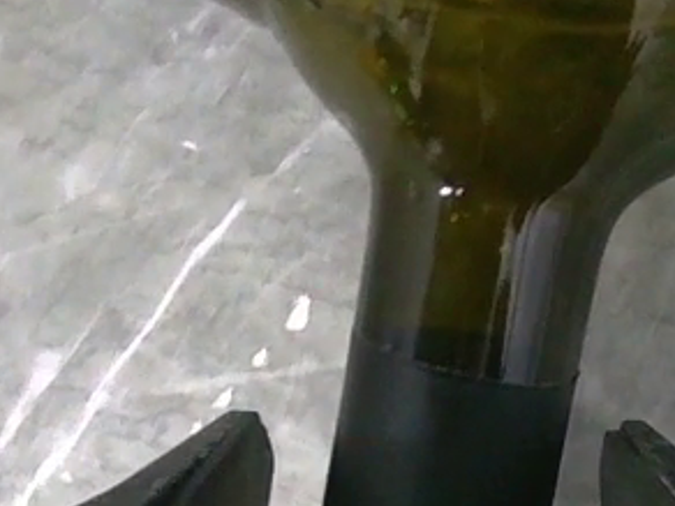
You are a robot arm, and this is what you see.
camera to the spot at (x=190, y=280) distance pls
~19.3cm.
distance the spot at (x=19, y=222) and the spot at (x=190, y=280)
~4.2cm.
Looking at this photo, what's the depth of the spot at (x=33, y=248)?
~20.9cm.
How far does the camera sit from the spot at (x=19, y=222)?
~21.1cm.
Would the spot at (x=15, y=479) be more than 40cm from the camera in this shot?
No.
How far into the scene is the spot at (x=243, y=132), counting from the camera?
~19.2cm.
